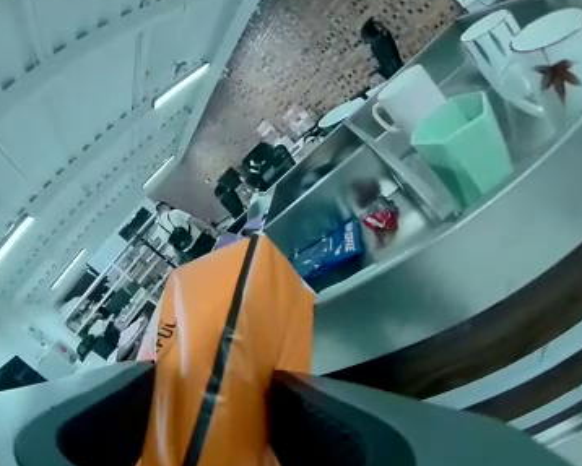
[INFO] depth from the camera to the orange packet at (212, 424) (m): 0.07
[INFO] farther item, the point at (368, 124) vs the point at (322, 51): point at (322, 51)
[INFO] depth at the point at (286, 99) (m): 3.81
